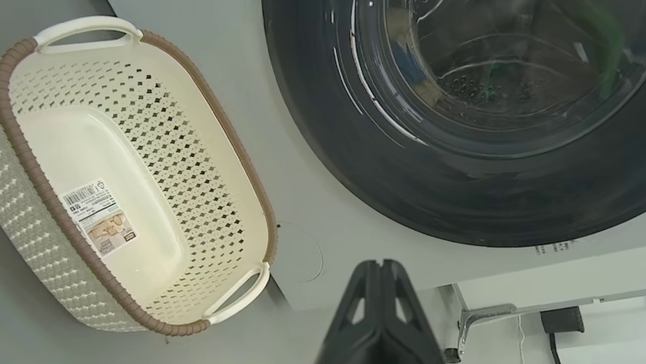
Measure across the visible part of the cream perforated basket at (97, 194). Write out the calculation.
Physical size ≈ 23.5 cm
Opposite edges: (14, 244), (226, 119)
Size in pixels = √((226 - 14)² + (244 - 119)²) = 246 px
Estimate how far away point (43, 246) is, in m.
0.320
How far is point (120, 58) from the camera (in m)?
0.420
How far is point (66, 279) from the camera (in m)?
0.333
